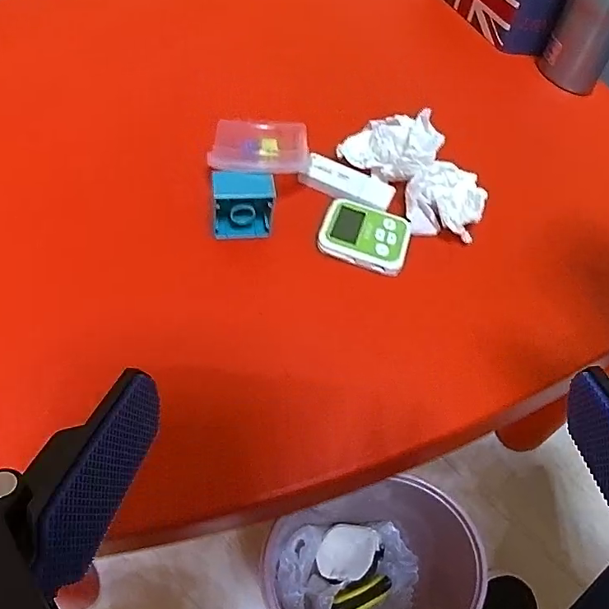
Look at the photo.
red table pixel	column 46, row 257
blue block pixel	column 239, row 216
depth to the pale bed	not in frame
white stick position in the image	column 346, row 180
